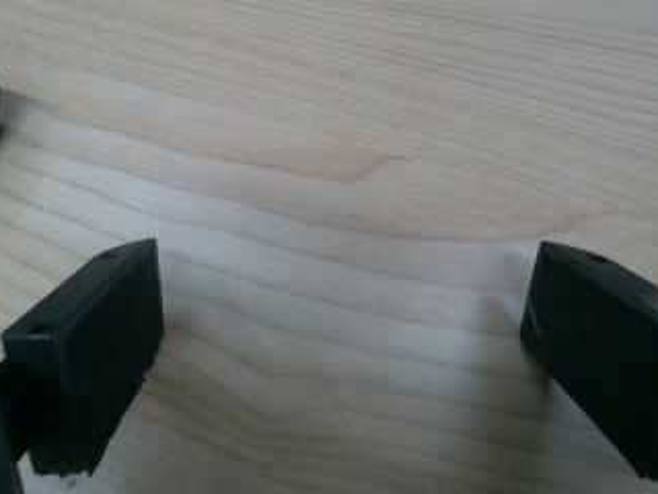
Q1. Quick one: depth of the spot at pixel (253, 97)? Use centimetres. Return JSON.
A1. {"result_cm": 13.3}

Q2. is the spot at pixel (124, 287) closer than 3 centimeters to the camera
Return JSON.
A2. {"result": false}

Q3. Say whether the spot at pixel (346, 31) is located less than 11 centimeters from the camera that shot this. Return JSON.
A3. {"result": false}

